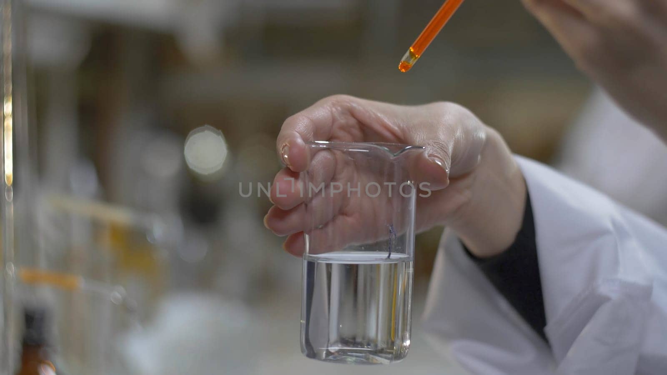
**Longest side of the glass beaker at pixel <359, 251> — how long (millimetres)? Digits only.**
118

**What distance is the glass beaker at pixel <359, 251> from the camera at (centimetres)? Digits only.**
48.2

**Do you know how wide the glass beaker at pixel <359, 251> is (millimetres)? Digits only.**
58

